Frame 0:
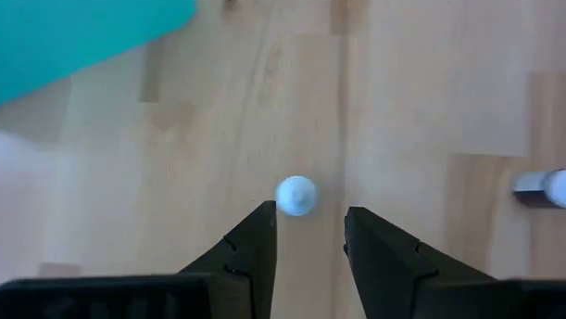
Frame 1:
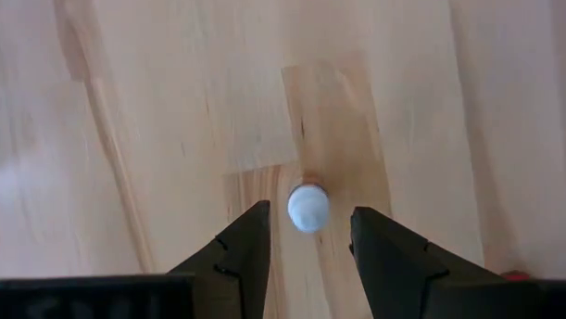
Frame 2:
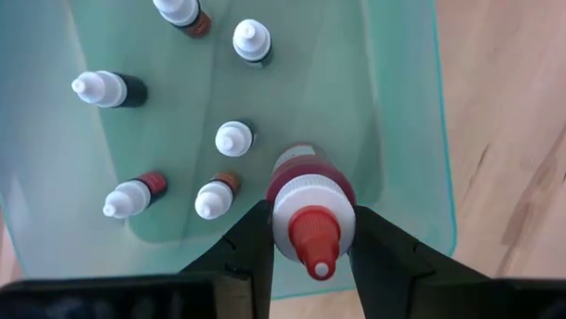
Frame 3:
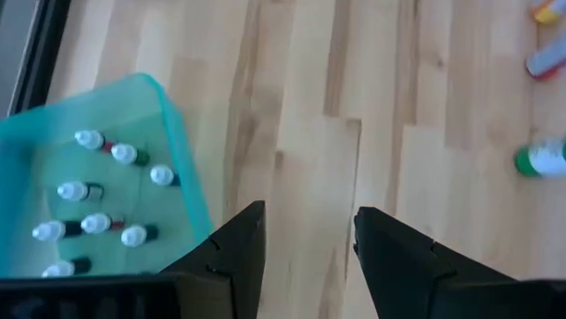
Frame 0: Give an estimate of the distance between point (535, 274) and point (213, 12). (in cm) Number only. 23.0
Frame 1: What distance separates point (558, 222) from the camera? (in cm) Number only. 15.3
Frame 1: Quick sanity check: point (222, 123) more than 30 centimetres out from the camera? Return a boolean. False
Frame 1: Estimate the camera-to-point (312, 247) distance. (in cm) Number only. 16.3
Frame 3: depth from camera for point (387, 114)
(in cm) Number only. 32.2
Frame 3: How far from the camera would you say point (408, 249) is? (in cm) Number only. 7.0
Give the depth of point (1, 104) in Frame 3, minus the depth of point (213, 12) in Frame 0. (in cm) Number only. 17.0
